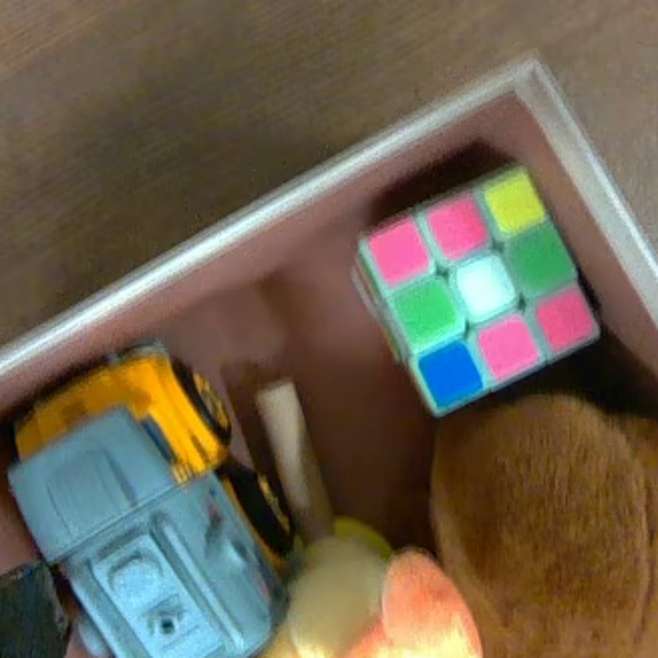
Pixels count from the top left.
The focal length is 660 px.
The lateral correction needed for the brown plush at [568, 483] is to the right.
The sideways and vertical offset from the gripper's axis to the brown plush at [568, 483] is 5.1 cm to the right and 3.4 cm down.
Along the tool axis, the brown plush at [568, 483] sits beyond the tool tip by 7.2 cm.
